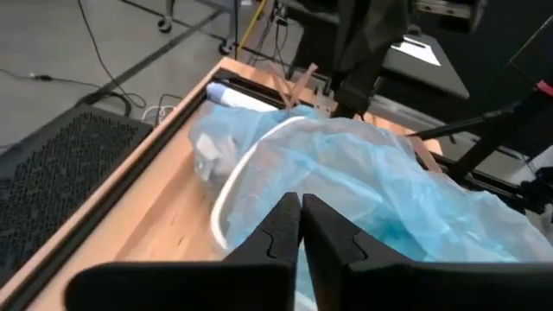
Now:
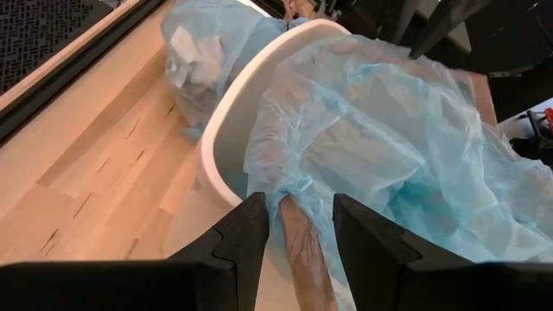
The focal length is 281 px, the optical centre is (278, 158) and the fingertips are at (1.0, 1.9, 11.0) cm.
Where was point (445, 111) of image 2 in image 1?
[389, 163]
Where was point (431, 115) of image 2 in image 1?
[380, 167]
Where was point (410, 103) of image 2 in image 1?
[365, 160]
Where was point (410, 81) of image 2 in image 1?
[362, 144]
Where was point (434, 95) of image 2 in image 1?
[380, 153]
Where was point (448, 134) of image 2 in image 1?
[397, 179]
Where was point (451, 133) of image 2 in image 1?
[398, 178]
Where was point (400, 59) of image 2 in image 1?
[355, 129]
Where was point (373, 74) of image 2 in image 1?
[335, 142]
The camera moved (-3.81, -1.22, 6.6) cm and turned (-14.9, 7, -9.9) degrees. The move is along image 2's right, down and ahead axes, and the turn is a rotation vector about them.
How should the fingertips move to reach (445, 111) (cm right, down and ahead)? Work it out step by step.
In image 1: (389, 163)
Lens distortion: small
Corrected for the turn = (389, 163) rotated by (14.9, -7, 9.9) degrees = (357, 106)
Parallax in x = 357 - 445 = -88 px
Pixels from centre = 357 - 278 = 79 px
Depth = (focal length * move right - pixels from centre * move ahead) / parallax = (281 * (-3.81) - 79 * 6.6) / (-88) = (-1070.61 - 521.4) / (-88) = -1592.01 / (-88) = 18.1 cm
Right of the camera ≈ 10.9 cm
Down from the camera ≈ -3.1 cm
Offset = (right, down, depth) - fingertips = (10.9, -3.1, 18.1) - (1.0, 1.9, 11.0) = (9.9, -5.0, 7.1) cm
Between the fingers? no
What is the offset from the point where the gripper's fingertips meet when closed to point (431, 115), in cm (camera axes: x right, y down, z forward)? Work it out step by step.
In image 1: (380, 167)
Lens distortion: small
Corrected for the turn = (380, 167) rotated by (14.9, -7, 9.9) degrees = (347, 109)
Parallax in x = 347 - 431 = -84 px
Pixels from centre = 347 - 278 = 69 px
Depth = (focal length * move right - pixels from centre * move ahead) / parallax = (281 * (-3.81) - 69 * 6.6) / (-84) = (-1070.61 - 455.4) / (-84) = -1526.01 / (-84) = 18.2 cm
Right of the camera = (x - centre x) * depth / focal length = (431 - 278) * 18.2 / 281 = 9.9 cm
Down from the camera = (y - centre y) * depth / focal length = (115 - 158) * 18.2 / 281 = -2.8 cm
Offset = (right, down, depth) - fingertips = (9.9, -2.8, 18.2) - (1.0, 1.9, 11.0) = (8.9, -4.7, 7.2) cm
Between the fingers? no
